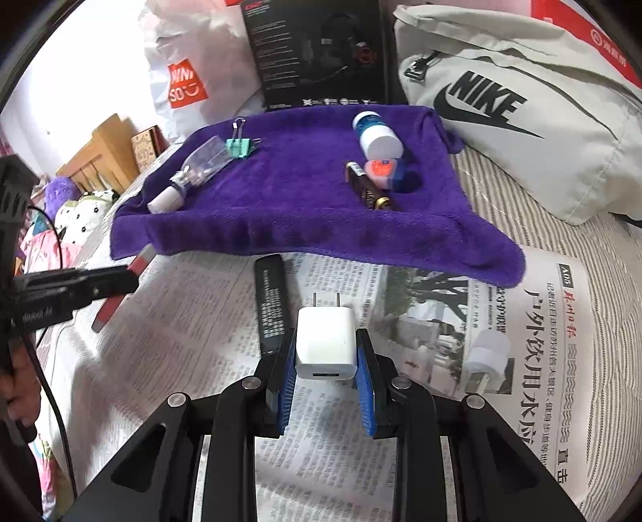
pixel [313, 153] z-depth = 24.9 centimeters.
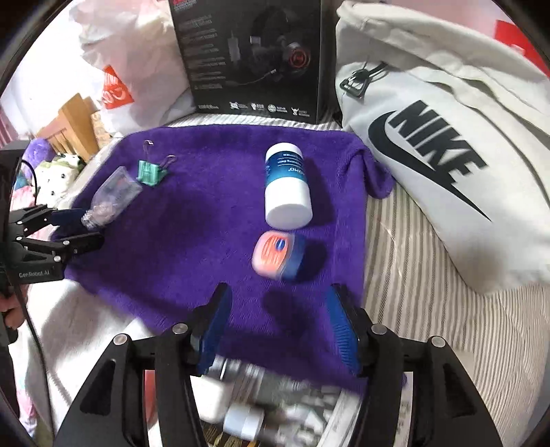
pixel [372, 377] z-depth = 5.3 centimeters.
